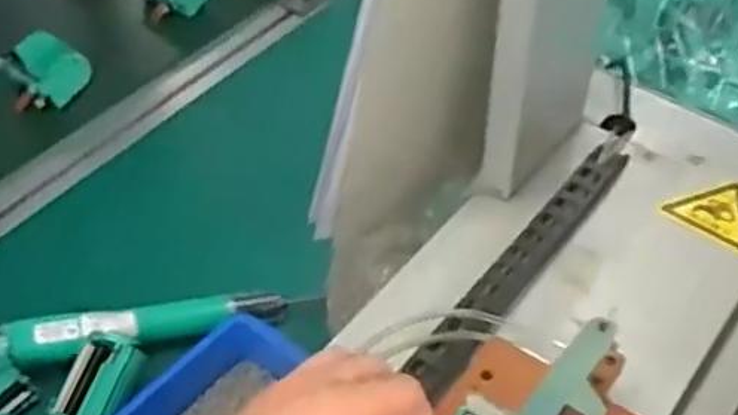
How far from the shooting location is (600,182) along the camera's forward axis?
2.069ft

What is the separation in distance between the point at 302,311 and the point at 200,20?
458 millimetres

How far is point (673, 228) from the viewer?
56.8cm

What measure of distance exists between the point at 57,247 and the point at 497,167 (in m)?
0.446

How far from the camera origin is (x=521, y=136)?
604 mm

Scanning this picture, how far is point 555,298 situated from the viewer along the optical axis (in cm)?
54.8

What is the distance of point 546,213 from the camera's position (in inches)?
23.83

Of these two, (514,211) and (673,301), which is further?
(514,211)

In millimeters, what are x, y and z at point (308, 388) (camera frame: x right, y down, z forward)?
(-25, 80, 363)

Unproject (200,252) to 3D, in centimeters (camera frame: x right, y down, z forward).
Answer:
(-18.2, 5.3, 94.9)

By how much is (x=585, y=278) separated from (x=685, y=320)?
0.242 feet

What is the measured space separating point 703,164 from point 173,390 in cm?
43.8

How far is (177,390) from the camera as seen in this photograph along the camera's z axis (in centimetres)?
59.9

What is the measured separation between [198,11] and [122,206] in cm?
26.8

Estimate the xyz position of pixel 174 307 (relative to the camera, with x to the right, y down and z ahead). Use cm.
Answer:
(-15.4, 8.3, 69.1)

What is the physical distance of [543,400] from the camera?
0.374 meters

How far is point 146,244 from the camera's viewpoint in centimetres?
90.7

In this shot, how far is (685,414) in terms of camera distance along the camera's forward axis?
0.504 m

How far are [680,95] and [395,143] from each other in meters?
0.390
